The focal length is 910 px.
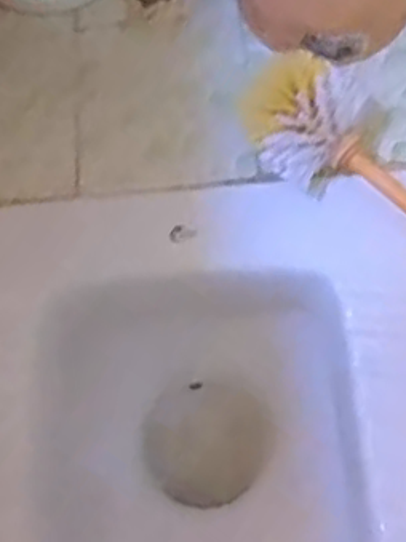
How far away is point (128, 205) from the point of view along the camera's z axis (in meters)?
0.637

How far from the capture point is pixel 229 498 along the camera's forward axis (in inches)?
29.62

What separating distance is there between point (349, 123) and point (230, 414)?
0.292m

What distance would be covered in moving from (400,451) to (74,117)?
0.317 metres

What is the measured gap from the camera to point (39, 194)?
640 mm

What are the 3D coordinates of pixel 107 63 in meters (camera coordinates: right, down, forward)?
(-0.070, -0.151, 0.660)

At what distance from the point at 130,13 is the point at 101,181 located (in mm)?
140

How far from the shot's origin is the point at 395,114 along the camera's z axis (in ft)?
2.101

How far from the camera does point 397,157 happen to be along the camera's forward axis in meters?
0.632

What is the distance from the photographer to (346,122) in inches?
22.71

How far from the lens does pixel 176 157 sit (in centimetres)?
63.8

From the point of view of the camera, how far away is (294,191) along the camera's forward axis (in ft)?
2.052

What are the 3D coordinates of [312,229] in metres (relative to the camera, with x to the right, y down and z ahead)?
(0.074, -0.028, 0.618)

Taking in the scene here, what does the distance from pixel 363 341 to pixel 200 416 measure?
0.208 m

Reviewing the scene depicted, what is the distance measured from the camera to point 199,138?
2.097 ft

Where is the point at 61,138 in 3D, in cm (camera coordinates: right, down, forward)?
(-10.0, -9.4, 65.1)

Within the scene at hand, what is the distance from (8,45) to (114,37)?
78 millimetres

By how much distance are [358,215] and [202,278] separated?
11.6 cm
